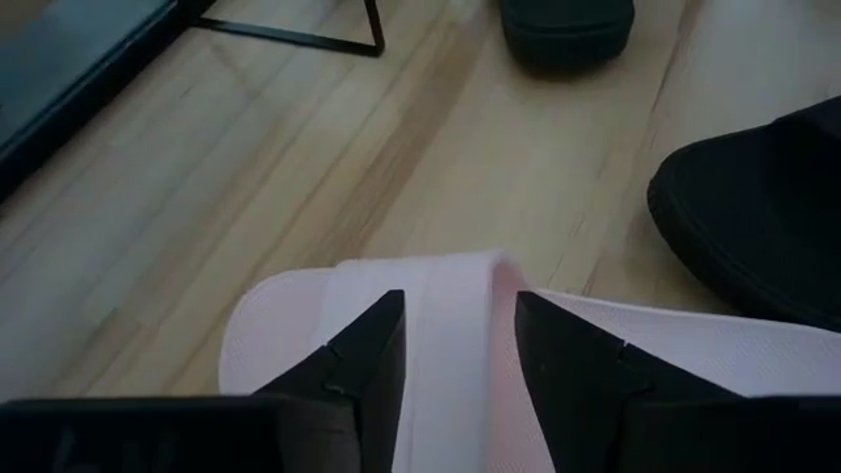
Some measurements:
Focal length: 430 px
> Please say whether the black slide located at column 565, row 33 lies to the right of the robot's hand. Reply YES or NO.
YES
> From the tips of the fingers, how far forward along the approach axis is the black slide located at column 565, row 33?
The black slide located at column 565, row 33 is 18.3 cm ahead.
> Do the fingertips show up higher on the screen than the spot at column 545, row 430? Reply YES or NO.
YES.
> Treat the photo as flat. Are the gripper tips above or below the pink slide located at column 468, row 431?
In the photo, the gripper tips are above the pink slide located at column 468, row 431.
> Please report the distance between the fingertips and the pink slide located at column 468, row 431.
roughly 3.9 cm
